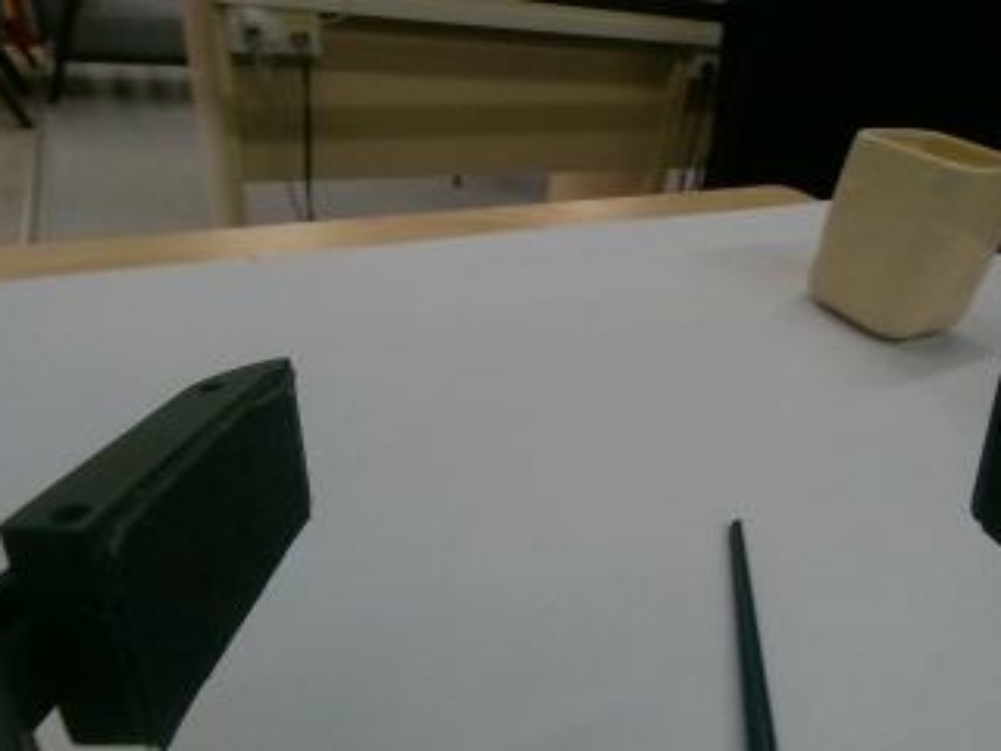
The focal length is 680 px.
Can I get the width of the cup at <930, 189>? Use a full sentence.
Side to side, the width of the cup at <930, 189> is about 10.1 cm.
